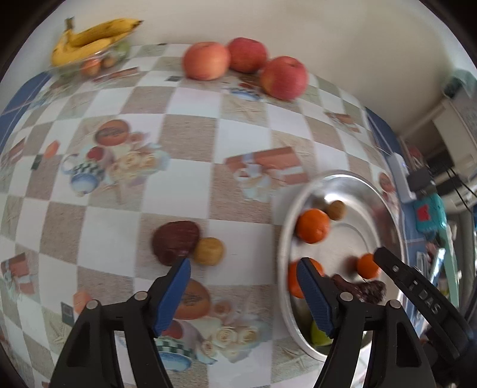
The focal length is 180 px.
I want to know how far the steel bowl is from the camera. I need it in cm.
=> about 22.5 cm
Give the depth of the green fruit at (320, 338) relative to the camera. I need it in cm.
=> about 13.0 cm
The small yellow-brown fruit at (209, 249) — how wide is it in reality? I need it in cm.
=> about 2.3 cm
